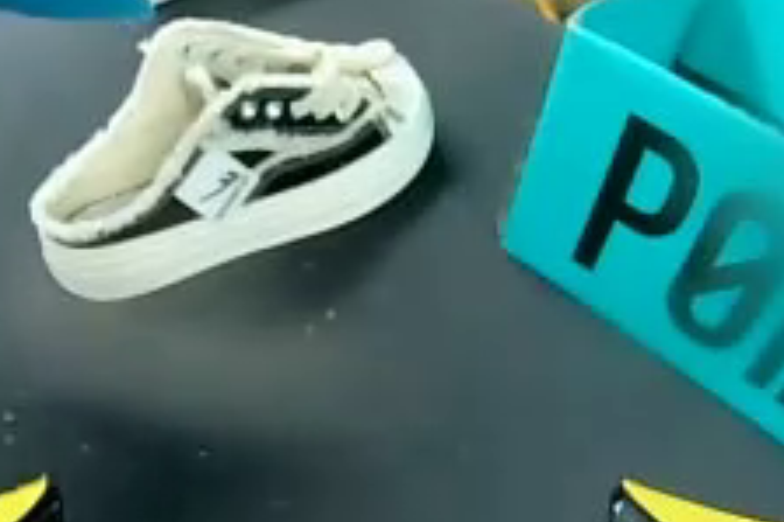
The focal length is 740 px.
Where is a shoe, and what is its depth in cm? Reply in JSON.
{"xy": [250, 141], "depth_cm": 38.8}
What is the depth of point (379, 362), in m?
0.376
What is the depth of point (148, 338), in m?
0.374
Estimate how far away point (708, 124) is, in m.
0.306
